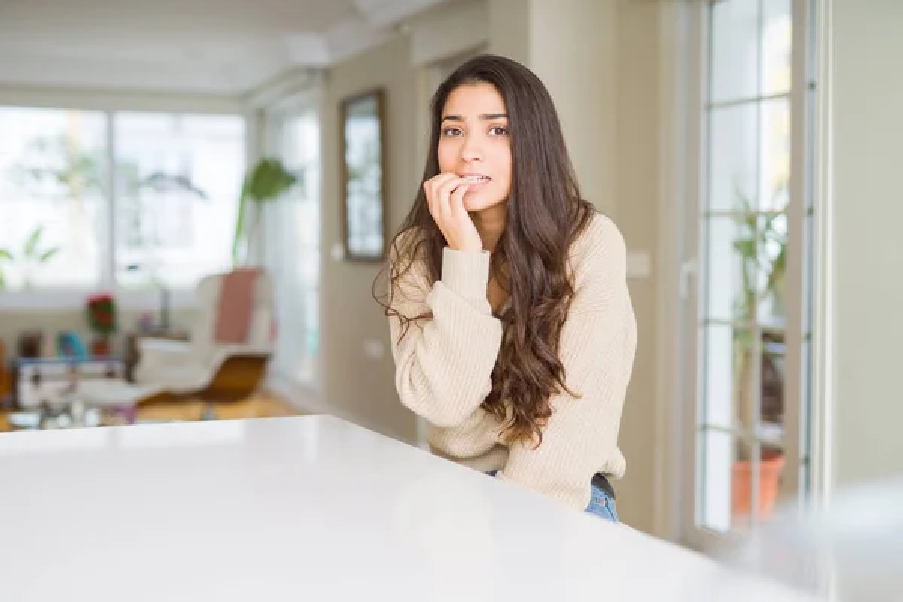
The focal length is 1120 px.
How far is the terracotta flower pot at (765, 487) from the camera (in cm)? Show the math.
Endpoints: (763, 451), (763, 518)
Real size ≈ 23.0 cm
Size in pixels = 518 - 451 = 67 px
Distance from the camera = focal length · real size / size in pixels = 1120 · 23.0 / 67 = 384.5 cm
